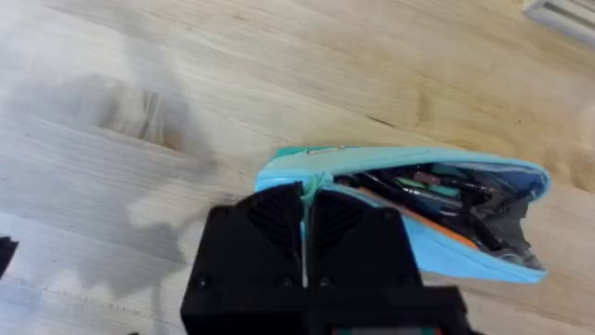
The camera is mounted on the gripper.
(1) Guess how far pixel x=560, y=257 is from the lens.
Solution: Looking through the camera, pixel x=560, y=257 is about 34.7cm away.
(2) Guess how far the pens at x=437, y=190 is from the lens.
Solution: Looking through the camera, the pens at x=437, y=190 is about 26.0cm away.
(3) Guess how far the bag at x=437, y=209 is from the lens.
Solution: Looking through the camera, the bag at x=437, y=209 is about 25.9cm away.
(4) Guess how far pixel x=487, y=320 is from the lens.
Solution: Looking through the camera, pixel x=487, y=320 is about 32.5cm away.
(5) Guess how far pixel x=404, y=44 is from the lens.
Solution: Looking through the camera, pixel x=404, y=44 is about 36.3cm away.
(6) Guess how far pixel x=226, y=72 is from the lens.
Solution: Looking through the camera, pixel x=226, y=72 is about 33.0cm away.
